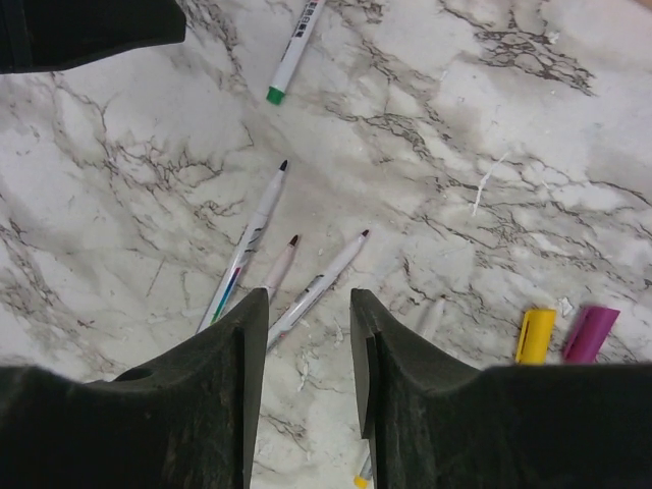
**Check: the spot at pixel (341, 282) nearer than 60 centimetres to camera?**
Yes.

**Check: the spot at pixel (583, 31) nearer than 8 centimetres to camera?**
No.

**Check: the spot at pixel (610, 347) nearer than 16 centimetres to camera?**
No.

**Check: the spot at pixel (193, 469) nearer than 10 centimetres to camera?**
Yes.

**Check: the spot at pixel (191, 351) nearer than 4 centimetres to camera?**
No.

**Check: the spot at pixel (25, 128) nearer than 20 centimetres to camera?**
No.

